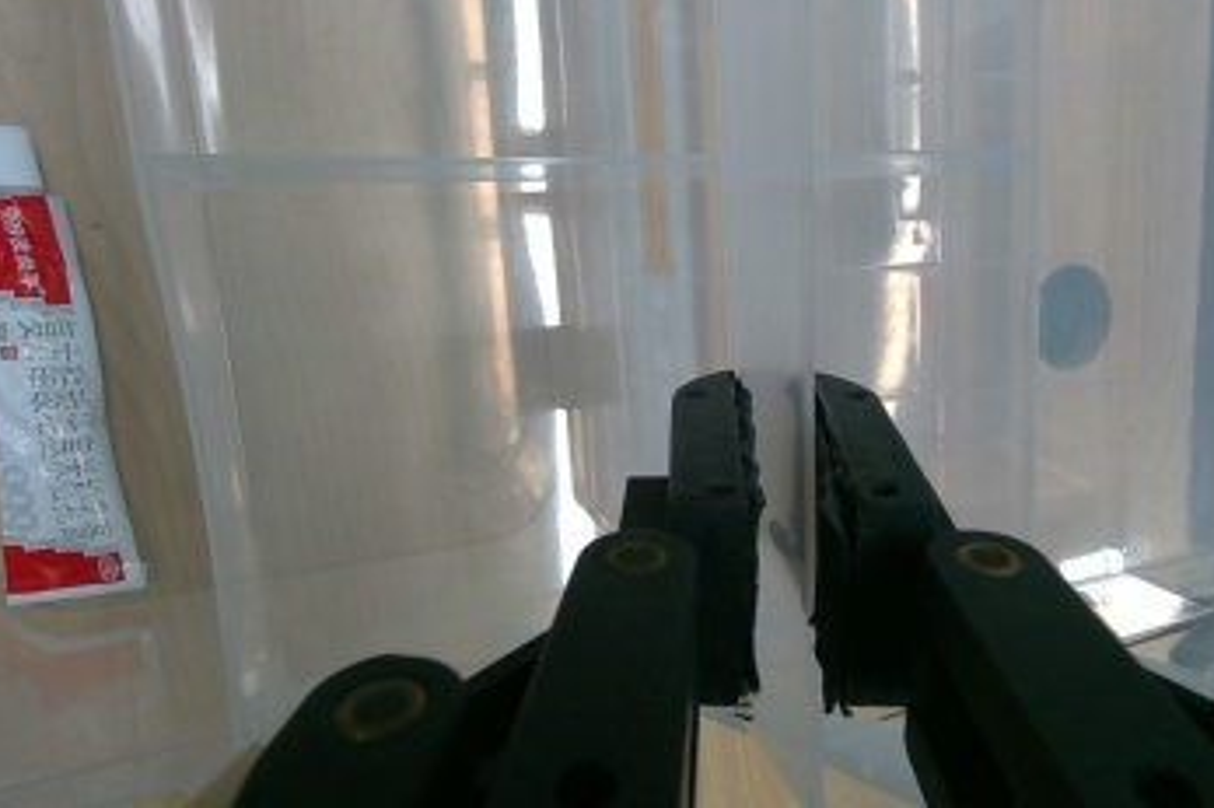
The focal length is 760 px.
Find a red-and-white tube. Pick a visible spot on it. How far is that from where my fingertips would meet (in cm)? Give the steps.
Where the fingertips would meet: at (765, 432), depth: about 11.2 cm
Red-and-white tube: at (36, 404), depth: about 21.0 cm
Ahead = object depth - fingertip depth = 21.0 - 11.2 = 9.8 cm
Right of the fingertips: about -19.5 cm
Down from the fingertips: about -0.2 cm
Distance = sqrt(ahead^2 + right^2 + down^2) = sqrt(9.8^2 + (-19.5)^2 + (-0.2)^2) = 21.8 cm
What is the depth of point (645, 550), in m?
0.071
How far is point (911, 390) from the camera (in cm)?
31.2
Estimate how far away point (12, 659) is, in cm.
22.6
